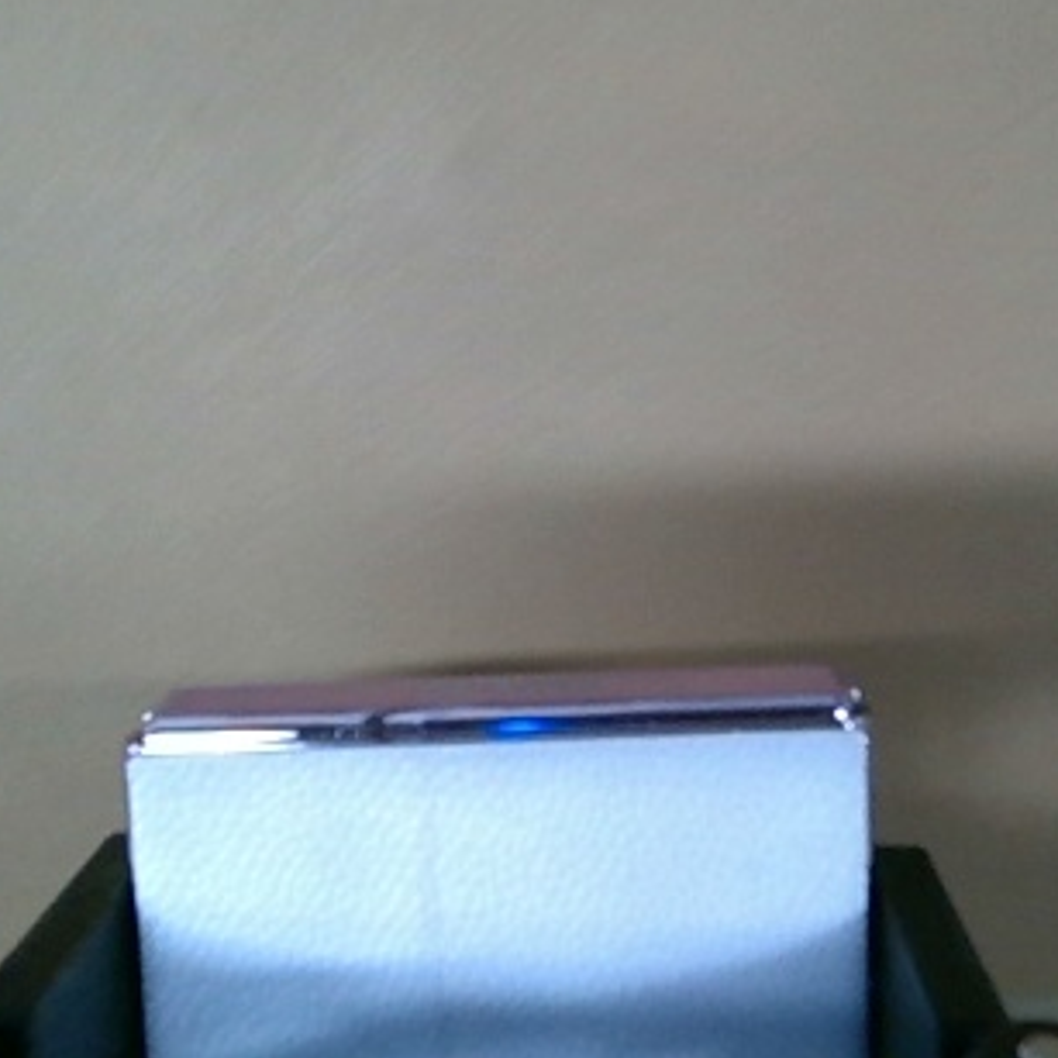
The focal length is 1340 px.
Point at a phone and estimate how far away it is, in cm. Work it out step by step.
Pixel: (508, 942)
Edge pixels: (143, 947), (863, 947)
Size in pixels = 863 - 143 = 720 px
Physical size ≈ 7.0 cm
Distance = focal length · physical size / size in pixels = 1340 · 7.0 / 720 = 13.0 cm
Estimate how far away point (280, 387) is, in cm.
18.8
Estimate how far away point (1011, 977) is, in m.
0.18
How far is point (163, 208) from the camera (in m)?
0.19
